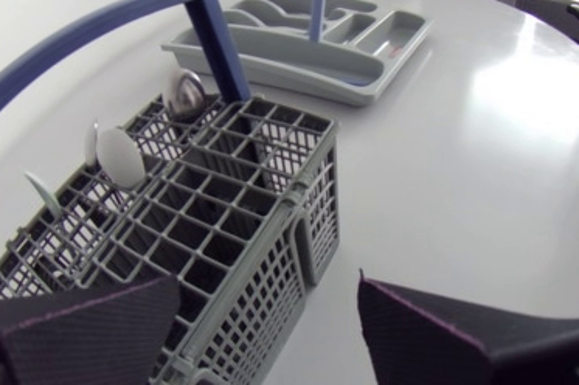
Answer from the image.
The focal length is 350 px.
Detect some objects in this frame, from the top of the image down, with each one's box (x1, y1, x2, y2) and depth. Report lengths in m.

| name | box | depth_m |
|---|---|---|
| metal spoon | [161, 68, 206, 121] | 0.222 |
| metal spoon | [84, 120, 99, 168] | 0.189 |
| metal spoon | [96, 129, 146, 189] | 0.178 |
| metal spoon | [23, 171, 62, 220] | 0.176 |

